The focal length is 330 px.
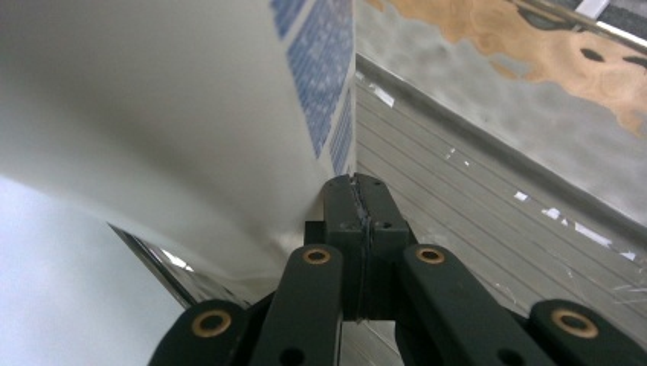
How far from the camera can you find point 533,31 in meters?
0.127

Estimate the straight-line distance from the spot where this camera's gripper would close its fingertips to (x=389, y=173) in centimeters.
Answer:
7.0

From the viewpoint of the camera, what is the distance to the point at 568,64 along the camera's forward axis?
0.418ft

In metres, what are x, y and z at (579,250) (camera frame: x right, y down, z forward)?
(0.120, 0.032, 0.155)

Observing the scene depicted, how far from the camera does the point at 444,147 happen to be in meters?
0.181

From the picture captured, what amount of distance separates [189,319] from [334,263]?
0.094 feet

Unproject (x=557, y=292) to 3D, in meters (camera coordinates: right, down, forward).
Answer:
(0.106, 0.049, 0.148)

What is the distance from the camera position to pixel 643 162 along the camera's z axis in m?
0.136

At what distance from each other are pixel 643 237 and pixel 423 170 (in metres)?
0.104

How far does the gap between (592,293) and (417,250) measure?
0.131 m

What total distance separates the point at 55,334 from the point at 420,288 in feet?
0.579

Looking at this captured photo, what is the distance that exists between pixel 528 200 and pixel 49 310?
24.0 cm

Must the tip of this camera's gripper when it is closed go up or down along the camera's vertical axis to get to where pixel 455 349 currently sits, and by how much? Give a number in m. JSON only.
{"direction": "down", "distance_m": 0.018}

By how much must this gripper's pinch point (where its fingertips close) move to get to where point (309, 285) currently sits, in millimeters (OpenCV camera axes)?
(-11, 13, -50)

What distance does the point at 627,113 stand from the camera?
126mm

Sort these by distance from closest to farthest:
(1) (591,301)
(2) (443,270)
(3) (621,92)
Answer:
(2) (443,270) < (3) (621,92) < (1) (591,301)

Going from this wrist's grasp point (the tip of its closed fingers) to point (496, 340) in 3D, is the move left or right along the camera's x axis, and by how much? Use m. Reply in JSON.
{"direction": "right", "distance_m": 0.017}

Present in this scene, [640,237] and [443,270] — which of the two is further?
[640,237]

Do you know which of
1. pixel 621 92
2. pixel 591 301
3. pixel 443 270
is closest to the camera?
pixel 443 270

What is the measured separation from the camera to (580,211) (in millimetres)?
162

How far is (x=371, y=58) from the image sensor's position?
0.673 feet

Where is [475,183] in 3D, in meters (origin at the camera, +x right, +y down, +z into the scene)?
(0.079, 0.001, 0.171)

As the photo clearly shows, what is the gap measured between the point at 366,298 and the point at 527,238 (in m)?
0.118

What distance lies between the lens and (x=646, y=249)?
0.502 feet

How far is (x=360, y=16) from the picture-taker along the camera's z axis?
187 millimetres

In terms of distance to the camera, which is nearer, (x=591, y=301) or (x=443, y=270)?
(x=443, y=270)
